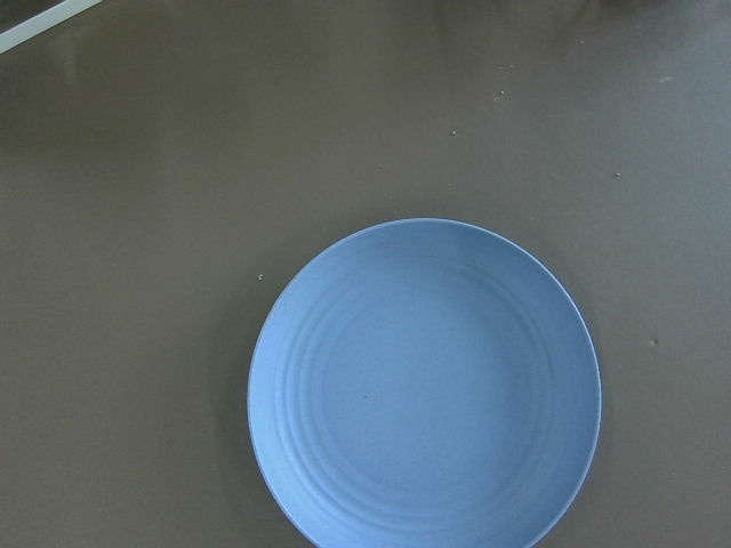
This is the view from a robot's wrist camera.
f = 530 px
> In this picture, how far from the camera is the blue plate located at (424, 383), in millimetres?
Maybe 352 mm.
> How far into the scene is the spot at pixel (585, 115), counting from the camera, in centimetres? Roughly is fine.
That's 39 cm.
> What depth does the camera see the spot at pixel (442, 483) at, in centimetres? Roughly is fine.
Maybe 34 cm.
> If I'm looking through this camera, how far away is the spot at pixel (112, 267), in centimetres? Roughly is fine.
Roughly 35 cm.
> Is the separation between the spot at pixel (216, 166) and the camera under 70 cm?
Yes.
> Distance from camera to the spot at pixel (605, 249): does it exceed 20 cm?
Yes.
